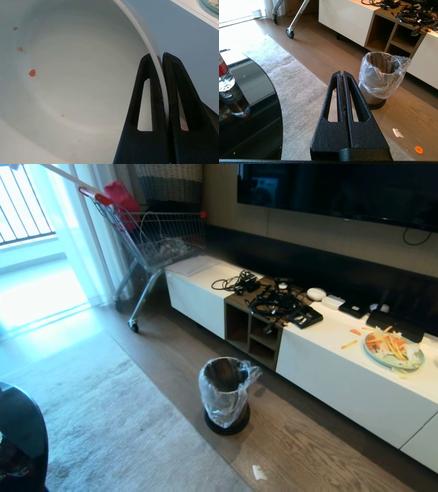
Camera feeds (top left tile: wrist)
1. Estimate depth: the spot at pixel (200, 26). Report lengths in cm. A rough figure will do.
Maybe 62 centimetres.
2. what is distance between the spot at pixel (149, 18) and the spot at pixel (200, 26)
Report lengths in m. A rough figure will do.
About 0.22 metres apart.
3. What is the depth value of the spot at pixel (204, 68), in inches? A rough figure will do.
That's 27 inches.
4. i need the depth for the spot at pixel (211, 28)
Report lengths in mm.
592 millimetres, roughly.
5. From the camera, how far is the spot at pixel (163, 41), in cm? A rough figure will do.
I'd say 80 centimetres.
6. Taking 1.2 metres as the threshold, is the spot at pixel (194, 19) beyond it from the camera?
no
